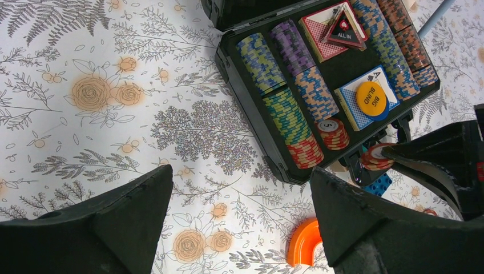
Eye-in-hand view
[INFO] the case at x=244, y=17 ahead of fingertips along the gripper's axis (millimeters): 220
